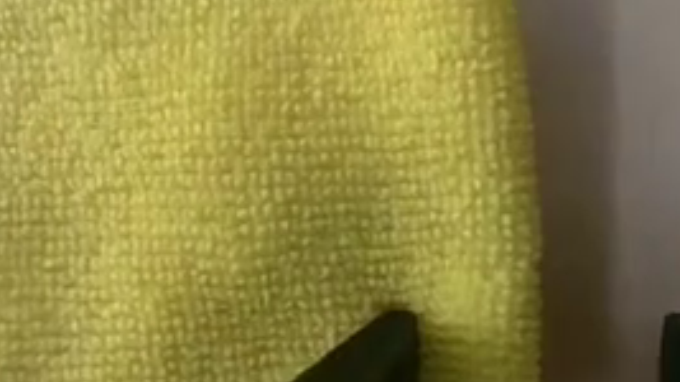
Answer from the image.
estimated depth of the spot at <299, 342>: 11.1 cm
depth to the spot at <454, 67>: 10.2 cm
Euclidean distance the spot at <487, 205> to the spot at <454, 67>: 1.8 cm
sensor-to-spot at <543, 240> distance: 10.4 cm
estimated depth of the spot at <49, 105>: 11.4 cm
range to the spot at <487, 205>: 10.2 cm
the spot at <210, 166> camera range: 11.1 cm
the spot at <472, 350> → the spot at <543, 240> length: 1.7 cm
